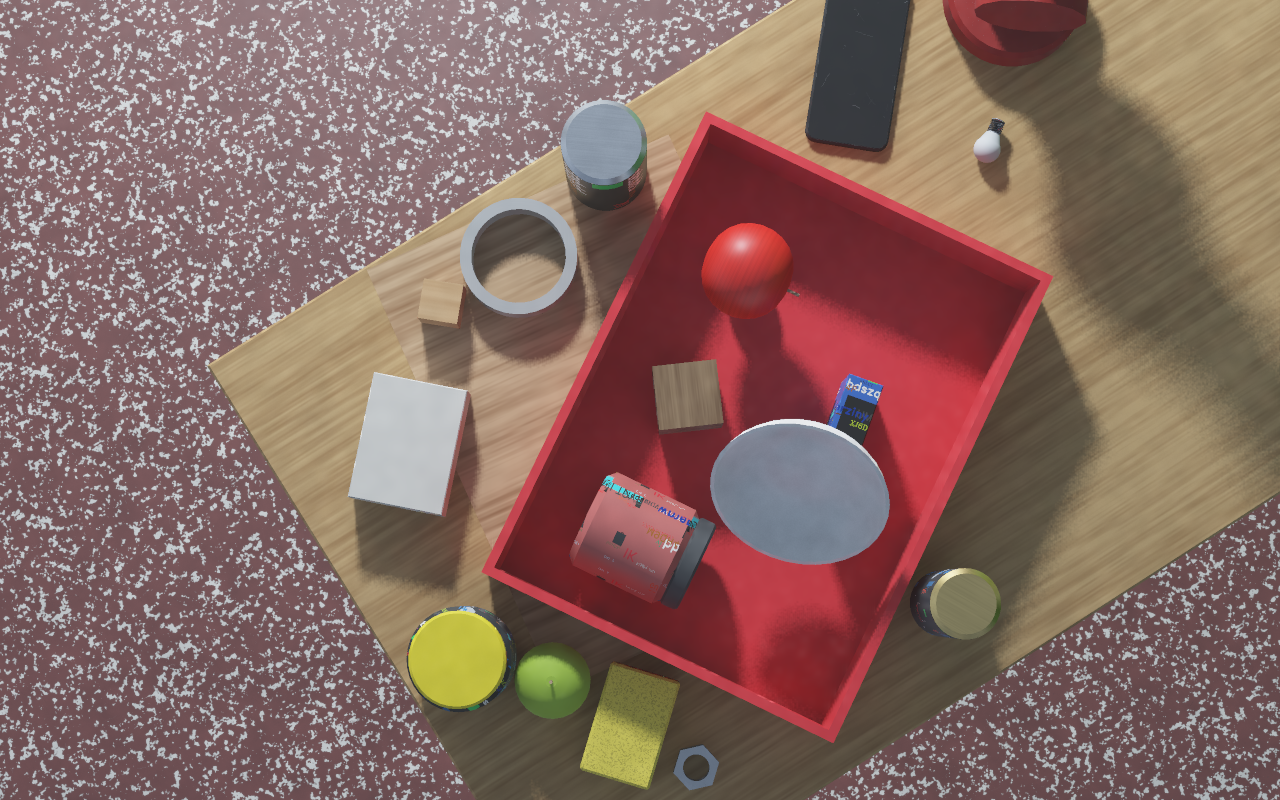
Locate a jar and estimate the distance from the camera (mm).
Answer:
[461,658], 1694 mm

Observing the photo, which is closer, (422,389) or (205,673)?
(422,389)

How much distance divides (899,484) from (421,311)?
408 mm

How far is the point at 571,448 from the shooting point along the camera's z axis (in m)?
1.804

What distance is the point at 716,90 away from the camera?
1.833m

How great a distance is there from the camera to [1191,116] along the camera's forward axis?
1.831 m

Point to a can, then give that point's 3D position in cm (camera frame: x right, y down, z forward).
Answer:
[604,154], at (-2.7, -18.7, 170.5)

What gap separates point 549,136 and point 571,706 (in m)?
1.158

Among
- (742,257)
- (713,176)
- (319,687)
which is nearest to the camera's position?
(742,257)

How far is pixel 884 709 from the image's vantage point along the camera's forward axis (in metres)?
1.789

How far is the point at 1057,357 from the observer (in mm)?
1814

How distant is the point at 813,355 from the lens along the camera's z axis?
5.941ft

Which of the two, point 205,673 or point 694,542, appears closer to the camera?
point 694,542

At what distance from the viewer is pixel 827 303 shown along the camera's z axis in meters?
1.815

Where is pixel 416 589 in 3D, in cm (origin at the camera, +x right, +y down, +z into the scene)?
(-17.9, 15.2, 179.8)

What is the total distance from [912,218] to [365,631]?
117.7 centimetres

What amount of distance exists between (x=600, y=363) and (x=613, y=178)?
0.176 meters

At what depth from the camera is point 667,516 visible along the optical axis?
1727mm

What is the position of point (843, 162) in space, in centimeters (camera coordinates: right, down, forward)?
(16.6, -19.4, 182.8)
